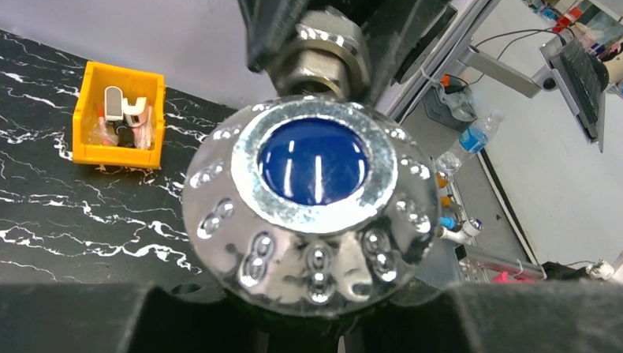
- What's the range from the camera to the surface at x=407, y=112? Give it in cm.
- The surface at x=407, y=112 sits about 76.7 centimetres away.
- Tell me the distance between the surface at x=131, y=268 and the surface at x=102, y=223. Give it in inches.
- I get 3.2 inches.
